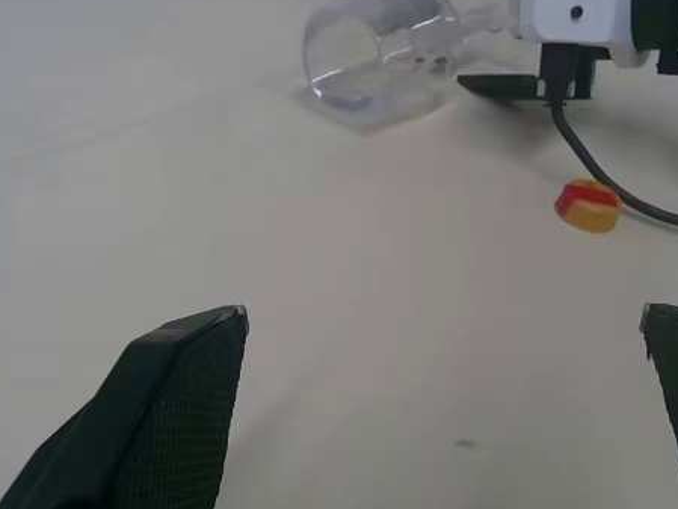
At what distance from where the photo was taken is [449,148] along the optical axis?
13.22 inches

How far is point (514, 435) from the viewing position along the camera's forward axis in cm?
18.9

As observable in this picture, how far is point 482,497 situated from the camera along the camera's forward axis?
6.74 inches

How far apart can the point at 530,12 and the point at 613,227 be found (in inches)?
4.38

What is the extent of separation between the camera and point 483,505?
16.9 centimetres

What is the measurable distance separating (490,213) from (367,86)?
0.442 feet

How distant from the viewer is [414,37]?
363mm

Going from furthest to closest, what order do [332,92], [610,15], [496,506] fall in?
[332,92], [610,15], [496,506]

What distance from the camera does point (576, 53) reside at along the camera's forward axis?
283mm

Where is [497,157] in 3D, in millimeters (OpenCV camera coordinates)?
(90, -55, 332)

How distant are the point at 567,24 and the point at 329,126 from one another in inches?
5.44

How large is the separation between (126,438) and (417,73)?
351mm

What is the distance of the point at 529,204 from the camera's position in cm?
30.1

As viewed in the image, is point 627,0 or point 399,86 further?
point 399,86

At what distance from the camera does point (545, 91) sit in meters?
0.295

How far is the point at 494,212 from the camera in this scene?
0.959 ft

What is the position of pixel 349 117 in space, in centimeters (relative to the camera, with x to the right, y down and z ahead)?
(0.7, -8.1, 35.5)

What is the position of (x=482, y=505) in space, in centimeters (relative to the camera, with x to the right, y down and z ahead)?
(4.2, 7.4, 16.9)

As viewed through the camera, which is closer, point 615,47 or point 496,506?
point 496,506

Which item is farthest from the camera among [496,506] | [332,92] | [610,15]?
[332,92]

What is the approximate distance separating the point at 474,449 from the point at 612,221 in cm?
15.8
